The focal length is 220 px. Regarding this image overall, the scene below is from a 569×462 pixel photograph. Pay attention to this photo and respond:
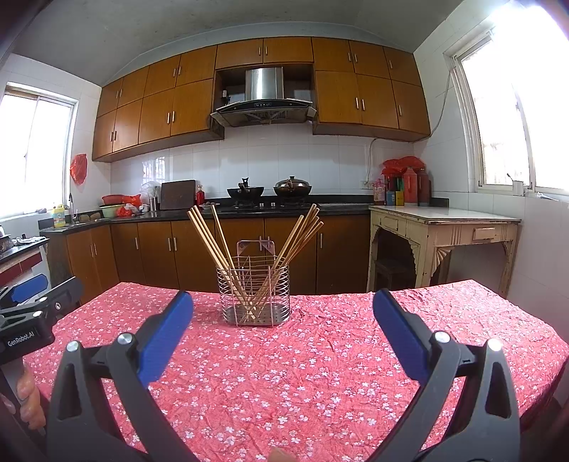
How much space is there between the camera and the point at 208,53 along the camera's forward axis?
145.0 centimetres

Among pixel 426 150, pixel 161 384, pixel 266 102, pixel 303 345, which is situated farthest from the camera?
pixel 426 150

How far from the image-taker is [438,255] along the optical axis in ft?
2.40

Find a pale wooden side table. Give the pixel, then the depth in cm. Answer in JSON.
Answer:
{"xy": [445, 222], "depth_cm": 69.5}

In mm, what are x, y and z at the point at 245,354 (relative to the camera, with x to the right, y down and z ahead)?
(-65, 207, 324)

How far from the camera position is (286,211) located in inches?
59.15

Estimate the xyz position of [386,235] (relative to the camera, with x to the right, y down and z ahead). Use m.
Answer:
(0.710, 0.026, 1.405)

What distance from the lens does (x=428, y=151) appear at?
1.64 m

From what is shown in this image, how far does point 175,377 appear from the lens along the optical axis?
25.0 centimetres

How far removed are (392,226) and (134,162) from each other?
2624 mm

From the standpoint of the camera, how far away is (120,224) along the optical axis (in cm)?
154.8

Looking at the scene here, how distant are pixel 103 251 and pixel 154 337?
2.09 meters

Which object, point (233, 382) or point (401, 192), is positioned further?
point (401, 192)

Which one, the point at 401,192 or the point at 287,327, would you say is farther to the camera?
the point at 401,192

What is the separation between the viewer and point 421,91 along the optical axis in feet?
4.76

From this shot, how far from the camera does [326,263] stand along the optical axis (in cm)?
155.7

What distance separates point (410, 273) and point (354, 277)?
53.7 cm

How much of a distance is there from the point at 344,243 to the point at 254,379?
4.430ft
